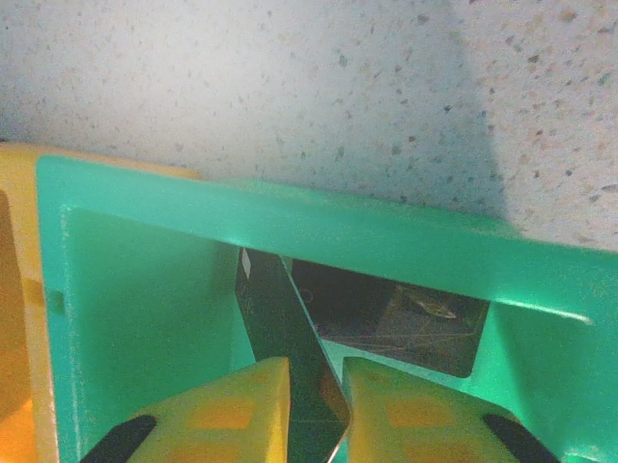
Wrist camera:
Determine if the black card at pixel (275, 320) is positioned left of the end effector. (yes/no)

Yes.

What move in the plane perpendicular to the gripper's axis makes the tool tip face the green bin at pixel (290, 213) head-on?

0.5 centimeters left, 4.6 centimeters up.

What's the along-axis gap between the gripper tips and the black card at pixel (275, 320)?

3.0 centimeters.

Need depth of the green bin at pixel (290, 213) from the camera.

6.6 centimeters.

